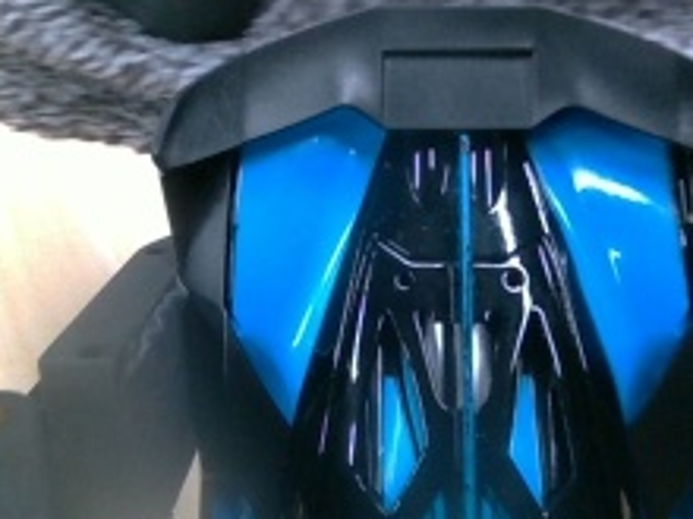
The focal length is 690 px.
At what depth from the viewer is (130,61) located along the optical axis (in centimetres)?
9.1

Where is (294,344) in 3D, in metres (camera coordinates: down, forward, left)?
(0.009, 0.077, 0.006)

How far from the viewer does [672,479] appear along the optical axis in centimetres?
7.4

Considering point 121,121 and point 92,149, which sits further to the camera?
point 92,149

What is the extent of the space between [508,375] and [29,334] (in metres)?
0.19

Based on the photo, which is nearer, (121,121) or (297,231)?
(297,231)

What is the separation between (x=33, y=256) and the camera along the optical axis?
0.791 feet

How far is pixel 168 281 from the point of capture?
0.08 m

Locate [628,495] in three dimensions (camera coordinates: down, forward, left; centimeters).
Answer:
(2.6, 7.5, -3.1)

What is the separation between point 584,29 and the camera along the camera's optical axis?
0.233 feet

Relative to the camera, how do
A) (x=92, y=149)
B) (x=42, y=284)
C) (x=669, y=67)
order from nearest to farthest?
(x=669, y=67)
(x=42, y=284)
(x=92, y=149)

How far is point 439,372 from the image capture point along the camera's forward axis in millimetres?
76

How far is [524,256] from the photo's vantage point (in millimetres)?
75

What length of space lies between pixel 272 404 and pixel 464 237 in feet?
0.09

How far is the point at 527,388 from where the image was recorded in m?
0.08

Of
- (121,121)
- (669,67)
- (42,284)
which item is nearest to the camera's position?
(669,67)

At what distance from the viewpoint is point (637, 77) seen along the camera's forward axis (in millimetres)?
72

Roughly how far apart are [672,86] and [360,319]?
0.04m

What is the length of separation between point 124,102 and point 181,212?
2.9 cm

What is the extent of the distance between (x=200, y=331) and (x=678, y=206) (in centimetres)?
5.5

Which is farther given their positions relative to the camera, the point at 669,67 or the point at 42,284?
the point at 42,284

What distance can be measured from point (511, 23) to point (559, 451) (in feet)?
0.15

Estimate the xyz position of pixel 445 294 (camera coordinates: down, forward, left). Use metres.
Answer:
(0.004, 0.076, -0.011)
